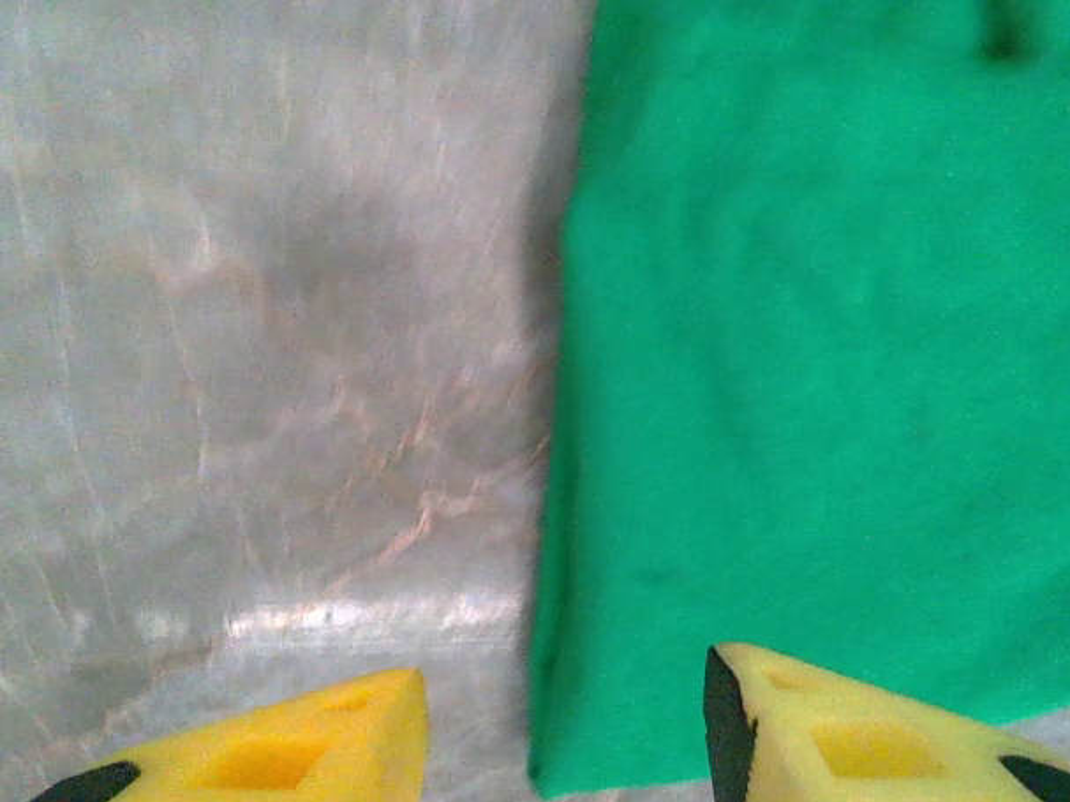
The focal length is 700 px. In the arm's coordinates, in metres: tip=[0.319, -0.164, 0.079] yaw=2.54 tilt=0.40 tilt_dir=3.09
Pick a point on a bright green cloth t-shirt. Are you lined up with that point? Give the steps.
Bright green cloth t-shirt: at (839, 441)
Where the gripper would land: (464, 514)
Gap right in the picture ~ 0.090 m
Gap up in the picture ~ 0.011 m
Picture right, in the arm's axes = (cos(yaw), sin(yaw)) = (cos(2.54), sin(2.54)) = (-0.824, 0.566)
Picture up, in the arm's axes = (-sin(yaw), cos(yaw)) = (-0.566, -0.824)
Move = gap right * picture right + gap up * picture up = 0.090 * (-0.824, 0.566) + 0.011 * (-0.566, -0.824) = (-0.080, 0.042) m
New position = tip + move = (0.319, -0.164) + (-0.080, 0.042) = (0.239, -0.122) m
Distance to move = sqrt((-0.080)**2 + 0.042**2) = 0.090 m
Lined up (within 0.02 m)? 0.090 >= 0.02, so no
